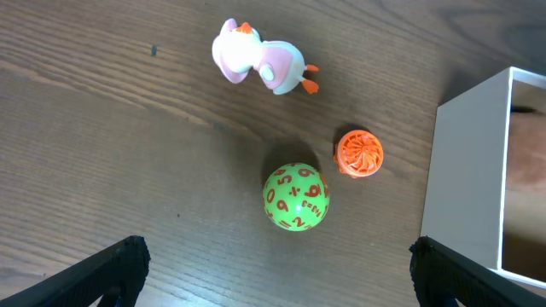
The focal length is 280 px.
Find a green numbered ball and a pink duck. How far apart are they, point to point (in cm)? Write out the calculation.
Green numbered ball: at (297, 198), depth ≈ 24.5 cm
Pink duck: at (255, 66), depth ≈ 29.9 cm
Difference across the image ≈ 14.0 cm
Depth difference = 29.9 − 24.5 = 5.4 cm
Distance = √(difference across the image² + depth difference²) = √(14.0² + 5.4²) = 15.0 cm
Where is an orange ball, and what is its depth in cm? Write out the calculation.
Position in the image: (360, 153)
Edge pixels: (335, 153), (383, 153)
Size in the image = 383 − 335 = 48 px
True size ≈ 5.4 cm
Distance = focal length × true size ÷ size in the image = 280 × 5.4 ÷ 48 = 31.5 cm
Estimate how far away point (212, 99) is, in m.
0.324
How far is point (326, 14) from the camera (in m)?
0.367
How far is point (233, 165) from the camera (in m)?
0.310
